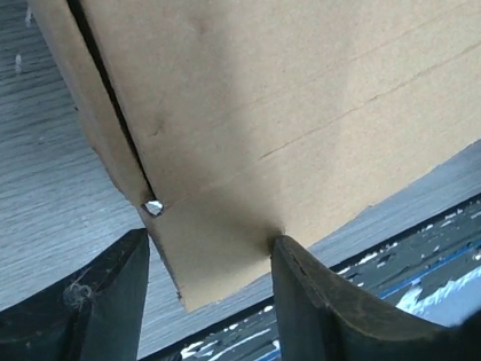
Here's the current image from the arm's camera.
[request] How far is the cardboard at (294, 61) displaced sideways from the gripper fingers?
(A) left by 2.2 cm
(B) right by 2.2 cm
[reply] B
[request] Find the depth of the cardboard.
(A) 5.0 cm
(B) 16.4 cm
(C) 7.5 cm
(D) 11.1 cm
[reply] D
